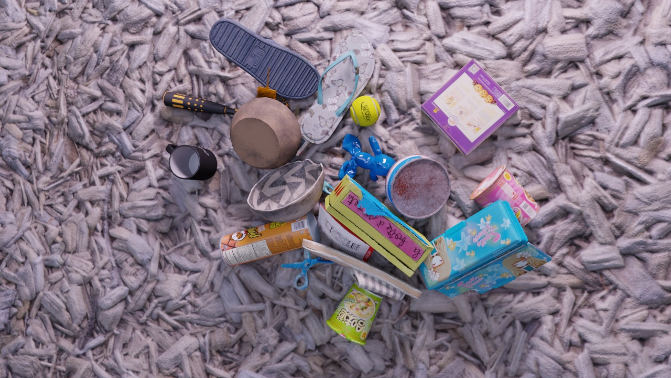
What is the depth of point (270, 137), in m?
1.026
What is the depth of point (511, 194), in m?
0.925
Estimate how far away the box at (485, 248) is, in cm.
96.1
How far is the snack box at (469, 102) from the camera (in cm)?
101.1
